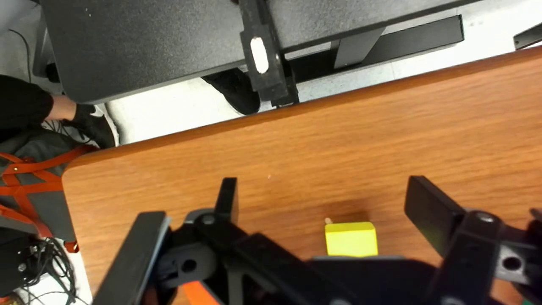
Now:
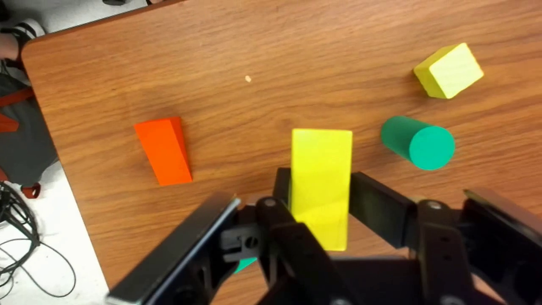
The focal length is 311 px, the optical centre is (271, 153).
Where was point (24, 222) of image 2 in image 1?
[64, 275]
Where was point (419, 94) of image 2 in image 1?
out of view
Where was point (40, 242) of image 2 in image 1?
[76, 297]
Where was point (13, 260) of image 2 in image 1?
out of view
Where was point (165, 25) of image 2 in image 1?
[227, 152]
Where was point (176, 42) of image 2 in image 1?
[239, 173]
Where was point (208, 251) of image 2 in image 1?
on the gripper
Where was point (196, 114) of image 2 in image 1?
hidden
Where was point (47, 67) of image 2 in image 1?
[87, 194]
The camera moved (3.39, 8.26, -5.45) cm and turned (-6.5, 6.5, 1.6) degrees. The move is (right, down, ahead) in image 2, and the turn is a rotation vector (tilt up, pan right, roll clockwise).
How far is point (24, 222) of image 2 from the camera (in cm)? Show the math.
In image 1: (64, 275)
Lens distortion: small
With the camera's turn undone = (64, 275) rotated by (6.5, -6.5, -1.6) degrees = (22, 251)
Parallax in y = 251 − 222 = 29 px
Pixels from centre = 251 − 153 = 98 px
Depth = (focal length × move down − pixels from centre × move ahead) ÷ parallax = (311 × 8.26 − 98 × (-5.45)) ÷ 29 = (2568.86 − (-534.1)) ÷ 29 = 3102.96 ÷ 29 = 107.0 cm
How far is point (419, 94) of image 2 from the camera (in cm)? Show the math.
In image 1: out of view, so can't triangulate
Depth ≈ 25.6 cm
